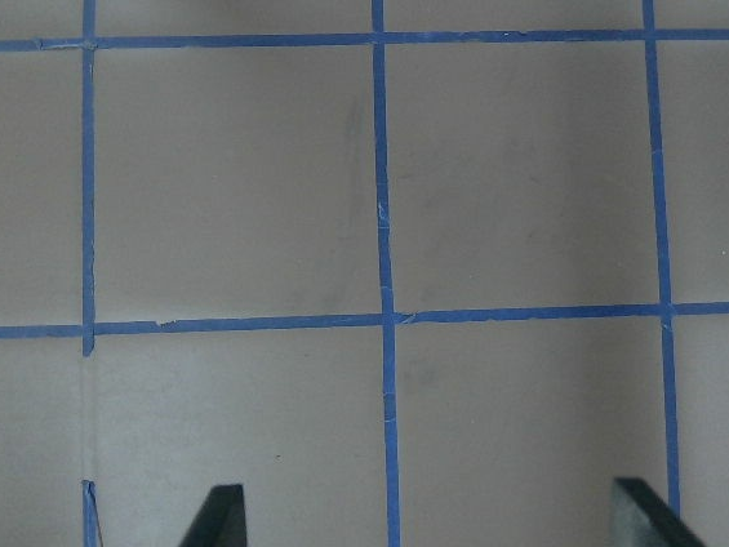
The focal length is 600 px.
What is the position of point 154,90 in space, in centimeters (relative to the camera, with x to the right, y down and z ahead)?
(-17.6, -15.3, 50.5)

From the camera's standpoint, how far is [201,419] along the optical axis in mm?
493

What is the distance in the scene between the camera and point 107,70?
505 mm

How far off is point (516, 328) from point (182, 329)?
27.8cm

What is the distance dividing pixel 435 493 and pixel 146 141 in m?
0.379

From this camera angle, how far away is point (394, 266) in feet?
1.643

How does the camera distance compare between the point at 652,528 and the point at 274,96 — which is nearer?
the point at 652,528

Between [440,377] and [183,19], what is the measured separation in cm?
37.1

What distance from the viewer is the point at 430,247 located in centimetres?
50.2

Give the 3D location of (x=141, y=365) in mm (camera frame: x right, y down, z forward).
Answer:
(-183, 76, 494)

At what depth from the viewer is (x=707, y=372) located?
499 mm

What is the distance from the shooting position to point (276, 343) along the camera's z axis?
19.56 inches

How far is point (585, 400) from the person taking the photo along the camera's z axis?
49.7cm

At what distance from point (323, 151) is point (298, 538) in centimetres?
32.1

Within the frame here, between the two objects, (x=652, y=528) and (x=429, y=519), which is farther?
(x=429, y=519)

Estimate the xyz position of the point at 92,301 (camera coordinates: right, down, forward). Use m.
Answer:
(-0.223, 0.023, 0.496)

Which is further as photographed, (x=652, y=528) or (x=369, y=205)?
(x=369, y=205)

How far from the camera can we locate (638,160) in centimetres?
50.7

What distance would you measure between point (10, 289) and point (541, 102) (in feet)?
1.539

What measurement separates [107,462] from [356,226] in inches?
11.01

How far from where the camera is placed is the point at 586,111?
20.00 inches
